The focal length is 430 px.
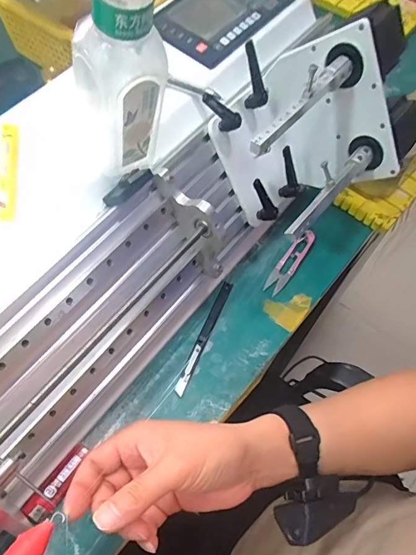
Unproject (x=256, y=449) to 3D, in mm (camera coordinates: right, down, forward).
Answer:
(37, 129, 303)

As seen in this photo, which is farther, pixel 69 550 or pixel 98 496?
pixel 69 550

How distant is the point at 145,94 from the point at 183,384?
25.7 centimetres

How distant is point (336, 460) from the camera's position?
1.133 ft

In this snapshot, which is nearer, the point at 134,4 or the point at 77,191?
the point at 134,4

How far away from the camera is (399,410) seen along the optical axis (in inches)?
13.86

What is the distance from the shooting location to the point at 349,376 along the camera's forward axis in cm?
56.5

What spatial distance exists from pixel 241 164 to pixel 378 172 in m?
0.139

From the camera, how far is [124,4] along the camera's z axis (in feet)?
0.971

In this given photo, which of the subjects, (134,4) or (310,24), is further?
(310,24)

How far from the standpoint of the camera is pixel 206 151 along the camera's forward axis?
1.536 ft

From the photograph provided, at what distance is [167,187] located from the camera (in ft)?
1.345

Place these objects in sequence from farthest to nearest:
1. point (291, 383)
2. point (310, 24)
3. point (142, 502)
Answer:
point (291, 383) > point (310, 24) > point (142, 502)

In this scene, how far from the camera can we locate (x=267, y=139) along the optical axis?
14.39 inches

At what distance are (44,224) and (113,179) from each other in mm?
73

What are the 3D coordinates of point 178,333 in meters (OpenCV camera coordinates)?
(-0.033, 0.064, 0.466)

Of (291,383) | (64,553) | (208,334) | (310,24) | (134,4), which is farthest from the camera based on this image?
(291,383)

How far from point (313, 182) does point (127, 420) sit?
0.340 m

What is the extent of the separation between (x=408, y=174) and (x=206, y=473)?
500mm

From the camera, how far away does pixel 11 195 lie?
366 mm

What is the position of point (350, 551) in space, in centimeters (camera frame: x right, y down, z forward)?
(12.1, 22.9, 32.7)

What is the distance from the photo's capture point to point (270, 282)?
20.08 inches

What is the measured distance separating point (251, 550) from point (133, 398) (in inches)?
8.12
